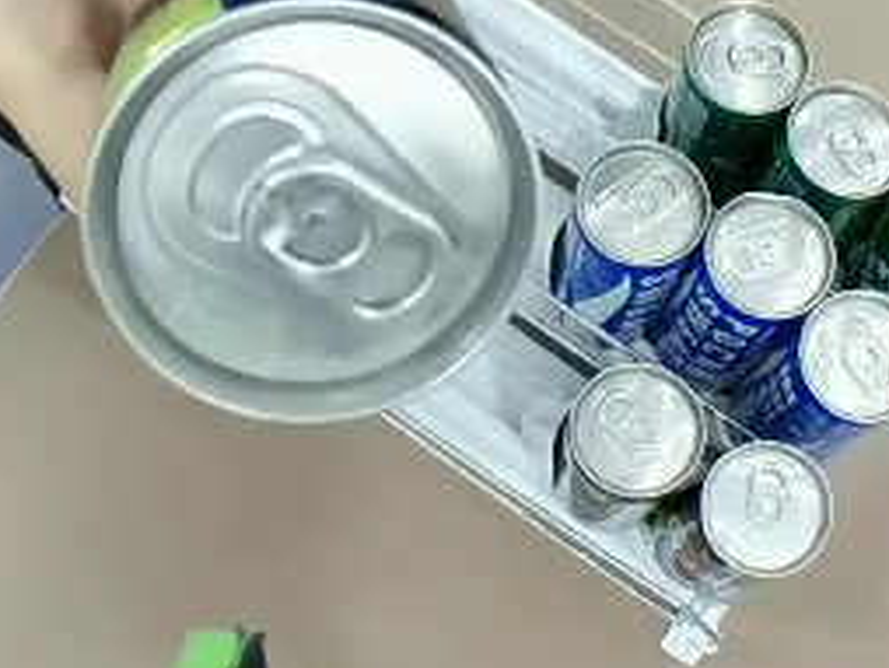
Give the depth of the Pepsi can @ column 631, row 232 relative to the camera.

about 18.8 inches

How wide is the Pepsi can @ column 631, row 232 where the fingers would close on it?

about 1.9 inches

